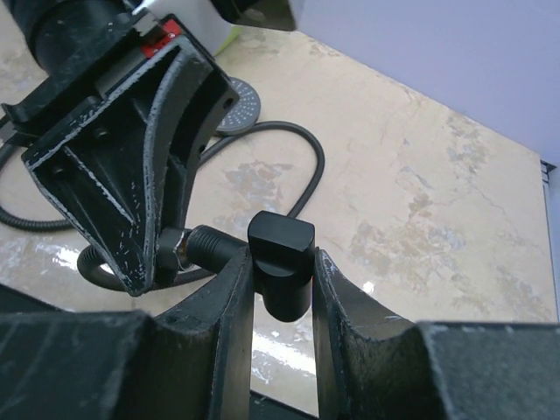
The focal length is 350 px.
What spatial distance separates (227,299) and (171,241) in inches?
3.62

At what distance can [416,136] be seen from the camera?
70.9cm

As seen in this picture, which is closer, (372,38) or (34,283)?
(34,283)

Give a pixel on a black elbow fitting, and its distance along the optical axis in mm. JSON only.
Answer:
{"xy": [280, 258], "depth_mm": 125}

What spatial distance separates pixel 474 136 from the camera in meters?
0.767

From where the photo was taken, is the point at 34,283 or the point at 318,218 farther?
the point at 318,218

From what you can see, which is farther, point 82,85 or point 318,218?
point 318,218

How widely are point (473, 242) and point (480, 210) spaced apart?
83 millimetres

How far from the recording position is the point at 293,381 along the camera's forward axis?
1.394ft

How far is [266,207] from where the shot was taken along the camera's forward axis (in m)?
0.529

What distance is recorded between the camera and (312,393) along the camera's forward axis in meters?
0.425

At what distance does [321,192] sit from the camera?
1.876ft

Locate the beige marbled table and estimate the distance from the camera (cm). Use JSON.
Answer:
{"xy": [437, 175], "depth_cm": 67.3}

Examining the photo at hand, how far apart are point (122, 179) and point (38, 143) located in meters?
0.040

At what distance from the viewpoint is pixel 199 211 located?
0.493 meters

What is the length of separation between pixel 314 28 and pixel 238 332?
2.641 feet

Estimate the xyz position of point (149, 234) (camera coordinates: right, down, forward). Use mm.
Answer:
(-67, 9, 166)

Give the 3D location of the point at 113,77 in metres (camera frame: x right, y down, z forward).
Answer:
(-0.079, -0.063, 0.155)

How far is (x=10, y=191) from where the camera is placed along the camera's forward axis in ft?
1.417
